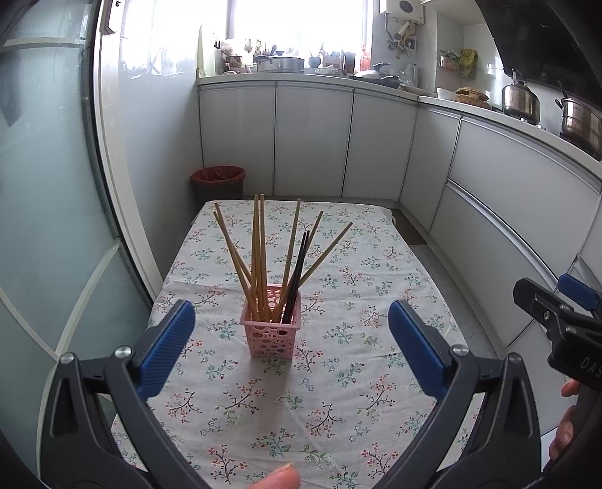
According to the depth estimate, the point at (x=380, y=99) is one thousand nine millimetres from the camera.
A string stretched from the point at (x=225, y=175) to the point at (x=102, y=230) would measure eight hundred ninety-four millimetres.
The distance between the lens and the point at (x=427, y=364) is sixty-six millimetres.
